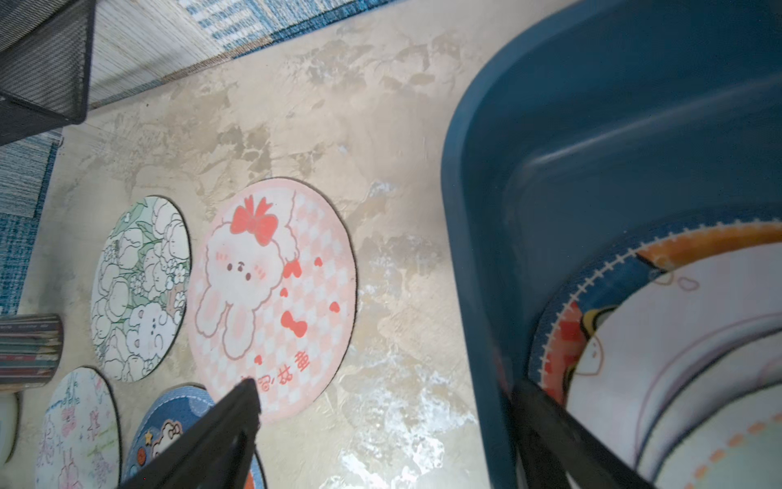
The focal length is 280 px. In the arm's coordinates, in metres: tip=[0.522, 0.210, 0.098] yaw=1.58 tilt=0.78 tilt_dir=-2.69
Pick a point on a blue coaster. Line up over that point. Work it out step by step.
Blue coaster: pixel (185, 403)
Going straight down, the gripper lands at: (438, 362)
Gap right in the picture ≈ -0.225 m
Gap up in the picture ≈ -0.047 m
Picture right, in the arm's axes = (cos(yaw), sin(yaw)) = (cos(1.58), sin(1.58)) = (-0.009, 1.000)
Picture up, in the arm's axes = (-sin(yaw), cos(yaw)) = (-1.000, -0.009)
Move = gap right × picture right + gap up × picture up = -0.225 × (-0.009, 1.000) + (-0.047) × (-1.000, -0.009) = (0.049, -0.225) m
Goal = tip + move = (0.522, 0.210) + (0.049, -0.225) = (0.571, -0.015) m
Length of the move = √(0.049² + (-0.225)²) = 0.230 m
Lined up before moving (within 0.02 m)? 0.230 ≥ 0.02, so no
